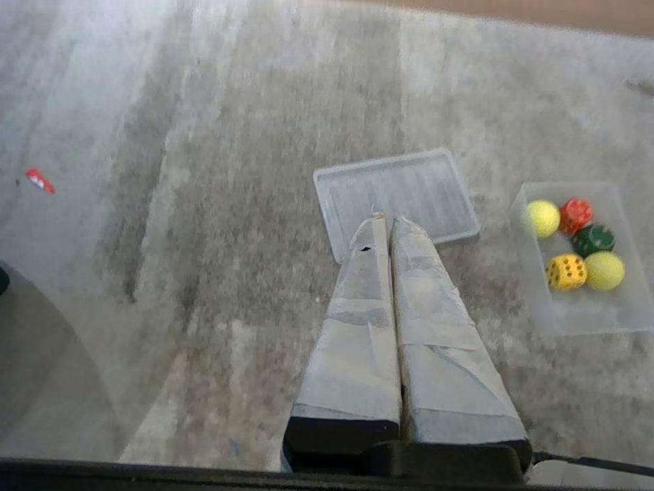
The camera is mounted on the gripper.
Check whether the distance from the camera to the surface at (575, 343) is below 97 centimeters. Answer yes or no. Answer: yes
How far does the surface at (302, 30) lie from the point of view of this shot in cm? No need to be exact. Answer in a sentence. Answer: Seen from the camera, the surface at (302, 30) lies at a depth of 96 centimeters.
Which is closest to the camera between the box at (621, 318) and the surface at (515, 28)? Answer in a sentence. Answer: Checking the box at (621, 318) against the surface at (515, 28), the one with less depth is the box at (621, 318).
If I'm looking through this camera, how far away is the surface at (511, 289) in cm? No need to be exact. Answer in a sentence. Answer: The distance between the camera and the surface at (511, 289) comes out to 76 centimeters.
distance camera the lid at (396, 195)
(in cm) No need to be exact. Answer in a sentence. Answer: Measured from the camera, the lid at (396, 195) is 82 centimeters away.
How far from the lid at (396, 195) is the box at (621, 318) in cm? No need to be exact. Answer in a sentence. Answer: The straight-line distance between the box at (621, 318) and the lid at (396, 195) is 45 centimeters.
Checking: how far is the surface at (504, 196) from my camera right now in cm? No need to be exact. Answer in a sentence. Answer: From the lens, the surface at (504, 196) is about 83 centimeters away.
